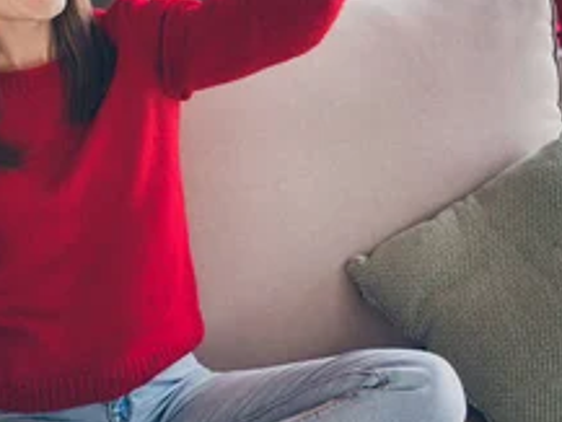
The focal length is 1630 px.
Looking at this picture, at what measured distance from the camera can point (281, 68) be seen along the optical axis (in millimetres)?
2107

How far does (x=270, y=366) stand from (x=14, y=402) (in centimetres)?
37

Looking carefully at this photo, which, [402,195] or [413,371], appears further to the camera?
[402,195]

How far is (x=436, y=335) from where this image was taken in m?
2.06

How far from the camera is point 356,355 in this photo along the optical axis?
1868 millimetres

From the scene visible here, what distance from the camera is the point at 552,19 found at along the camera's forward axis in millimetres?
2300

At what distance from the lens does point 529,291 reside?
2037mm

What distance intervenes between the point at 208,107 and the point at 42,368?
1.38ft

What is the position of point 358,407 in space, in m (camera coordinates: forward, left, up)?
(1.79, -0.08, -0.21)

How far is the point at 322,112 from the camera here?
6.98ft

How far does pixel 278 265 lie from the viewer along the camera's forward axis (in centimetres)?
209

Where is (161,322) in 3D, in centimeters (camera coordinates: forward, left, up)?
(189, 14, -13)

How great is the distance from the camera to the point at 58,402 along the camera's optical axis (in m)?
1.84

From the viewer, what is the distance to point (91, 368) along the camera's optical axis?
184cm

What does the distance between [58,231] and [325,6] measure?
40 cm

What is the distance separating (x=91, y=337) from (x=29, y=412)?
0.37 feet

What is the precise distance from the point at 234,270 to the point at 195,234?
0.23 feet

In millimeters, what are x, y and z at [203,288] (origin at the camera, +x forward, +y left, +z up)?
(2051, 98, -98)

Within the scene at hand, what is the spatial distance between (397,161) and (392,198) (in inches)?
1.9
